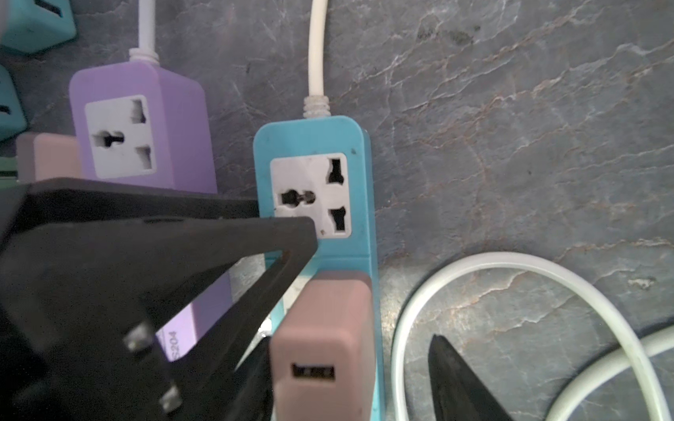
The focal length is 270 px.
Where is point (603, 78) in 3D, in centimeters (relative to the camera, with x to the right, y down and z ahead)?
(12.1, -5.6, 11.2)

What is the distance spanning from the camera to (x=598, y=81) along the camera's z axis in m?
0.112

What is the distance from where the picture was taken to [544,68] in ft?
0.381

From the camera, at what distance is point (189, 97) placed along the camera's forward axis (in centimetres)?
14.0

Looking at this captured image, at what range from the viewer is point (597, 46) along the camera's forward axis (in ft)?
0.362

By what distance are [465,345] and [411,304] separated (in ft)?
0.120

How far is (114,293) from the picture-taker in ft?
0.195

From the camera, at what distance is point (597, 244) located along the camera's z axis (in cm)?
12.2

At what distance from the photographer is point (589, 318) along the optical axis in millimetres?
127

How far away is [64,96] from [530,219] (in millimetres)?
274

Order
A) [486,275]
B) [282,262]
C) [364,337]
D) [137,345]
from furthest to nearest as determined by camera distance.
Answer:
[486,275]
[282,262]
[364,337]
[137,345]

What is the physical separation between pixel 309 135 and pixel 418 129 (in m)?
0.056

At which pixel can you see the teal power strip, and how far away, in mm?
[310, 138], 112 mm

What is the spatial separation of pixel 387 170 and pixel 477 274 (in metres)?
0.068

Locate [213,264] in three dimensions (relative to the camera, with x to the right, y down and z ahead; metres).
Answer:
(-0.035, 0.014, 0.079)

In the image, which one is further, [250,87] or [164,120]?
[250,87]

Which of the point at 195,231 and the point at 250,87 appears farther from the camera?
the point at 250,87

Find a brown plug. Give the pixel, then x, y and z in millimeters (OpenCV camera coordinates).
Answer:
(322, 341), at (-4, 33, 75)

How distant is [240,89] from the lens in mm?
147
